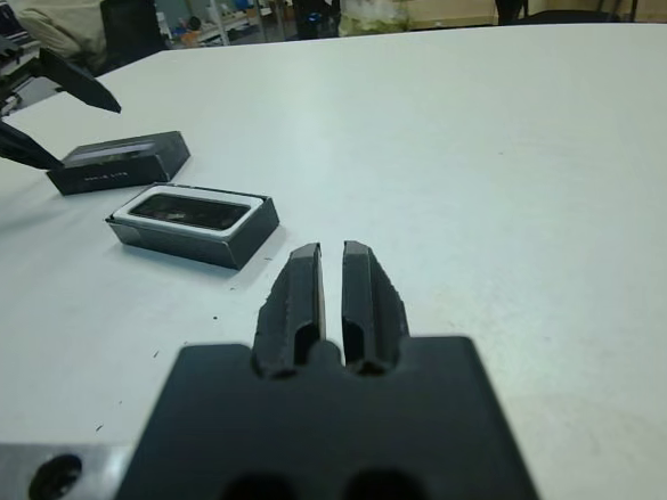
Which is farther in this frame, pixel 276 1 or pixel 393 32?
pixel 276 1

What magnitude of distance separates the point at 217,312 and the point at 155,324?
0.034m

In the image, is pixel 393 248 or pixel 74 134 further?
pixel 74 134

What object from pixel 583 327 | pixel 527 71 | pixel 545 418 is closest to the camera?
pixel 545 418

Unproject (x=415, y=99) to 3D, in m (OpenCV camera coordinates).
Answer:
(0.088, -0.161, 0.370)

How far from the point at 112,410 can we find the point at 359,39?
689 millimetres

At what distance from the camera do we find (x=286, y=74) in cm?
52.9

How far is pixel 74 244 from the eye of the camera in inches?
9.97

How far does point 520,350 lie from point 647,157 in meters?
0.193

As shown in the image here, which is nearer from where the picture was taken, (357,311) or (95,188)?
(357,311)

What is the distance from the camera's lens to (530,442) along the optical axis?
0.113 meters

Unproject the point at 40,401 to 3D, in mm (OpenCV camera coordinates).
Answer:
(-137, 71, 153)

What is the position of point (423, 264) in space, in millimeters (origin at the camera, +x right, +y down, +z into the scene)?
(49, 8, 184)

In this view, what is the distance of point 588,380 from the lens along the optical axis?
0.412 ft

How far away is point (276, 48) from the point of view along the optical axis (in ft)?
2.242

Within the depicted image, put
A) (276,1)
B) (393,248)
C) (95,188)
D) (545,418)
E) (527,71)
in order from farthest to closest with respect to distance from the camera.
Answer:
(276,1) > (527,71) > (95,188) > (393,248) > (545,418)

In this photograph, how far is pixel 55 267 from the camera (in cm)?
23.5

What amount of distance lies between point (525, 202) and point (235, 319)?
0.186m

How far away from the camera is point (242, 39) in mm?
3843

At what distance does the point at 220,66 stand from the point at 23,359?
61.2 centimetres

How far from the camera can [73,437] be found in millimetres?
136

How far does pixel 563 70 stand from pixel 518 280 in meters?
0.331

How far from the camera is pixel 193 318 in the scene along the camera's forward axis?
17.8 cm
